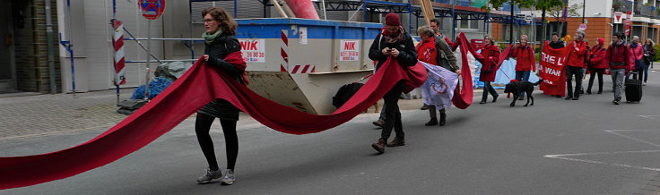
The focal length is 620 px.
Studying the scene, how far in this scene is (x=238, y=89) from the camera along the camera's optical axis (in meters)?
5.56

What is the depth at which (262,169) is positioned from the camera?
6.32m

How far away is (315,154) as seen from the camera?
7.16 metres

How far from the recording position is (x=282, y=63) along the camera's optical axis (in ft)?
31.7

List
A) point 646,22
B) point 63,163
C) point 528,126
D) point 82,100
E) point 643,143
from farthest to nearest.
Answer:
point 646,22
point 82,100
point 528,126
point 643,143
point 63,163

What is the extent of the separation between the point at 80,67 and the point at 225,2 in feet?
18.6

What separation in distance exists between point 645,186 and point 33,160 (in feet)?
17.1

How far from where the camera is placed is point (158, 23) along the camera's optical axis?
613 inches

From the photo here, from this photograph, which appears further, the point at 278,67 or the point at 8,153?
the point at 278,67

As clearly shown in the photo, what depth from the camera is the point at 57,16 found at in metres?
13.3

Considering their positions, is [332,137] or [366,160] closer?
[366,160]

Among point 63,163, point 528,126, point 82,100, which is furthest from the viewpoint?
point 82,100

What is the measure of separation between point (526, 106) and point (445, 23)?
64.8ft

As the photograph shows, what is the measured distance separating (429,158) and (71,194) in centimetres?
373

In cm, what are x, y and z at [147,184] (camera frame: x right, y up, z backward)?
(-167, -80, -563)

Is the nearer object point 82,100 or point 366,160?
point 366,160

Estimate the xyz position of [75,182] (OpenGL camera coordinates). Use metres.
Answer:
(-2.34, -0.79, -5.67)

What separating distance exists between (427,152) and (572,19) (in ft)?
165

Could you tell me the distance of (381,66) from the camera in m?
7.36

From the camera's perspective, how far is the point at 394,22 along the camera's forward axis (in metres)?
7.10

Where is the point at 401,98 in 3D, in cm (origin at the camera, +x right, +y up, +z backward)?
(159, -3, -1377)

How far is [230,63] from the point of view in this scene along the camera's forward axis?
17.9 ft

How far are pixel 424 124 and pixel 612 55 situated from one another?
6756mm
